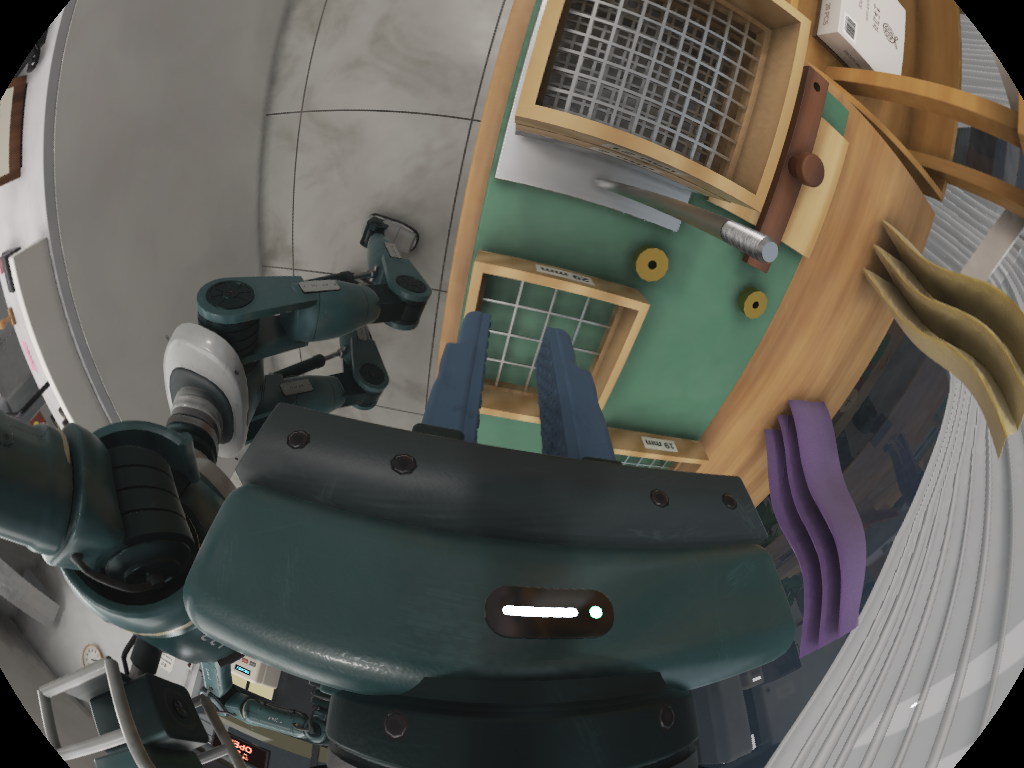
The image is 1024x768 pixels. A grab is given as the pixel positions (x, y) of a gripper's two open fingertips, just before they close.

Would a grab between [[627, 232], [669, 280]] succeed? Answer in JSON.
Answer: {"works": true}

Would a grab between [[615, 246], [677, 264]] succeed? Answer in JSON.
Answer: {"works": true}

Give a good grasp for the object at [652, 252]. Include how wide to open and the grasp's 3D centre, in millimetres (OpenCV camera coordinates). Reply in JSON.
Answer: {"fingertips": [[618, 240], [669, 280]], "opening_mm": 65, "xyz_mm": [122, -112, 294]}

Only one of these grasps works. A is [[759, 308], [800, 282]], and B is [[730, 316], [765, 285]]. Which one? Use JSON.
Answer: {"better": "B", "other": "finger_hits_object"}

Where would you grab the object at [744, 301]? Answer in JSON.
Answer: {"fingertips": [[735, 318], [761, 279]]}

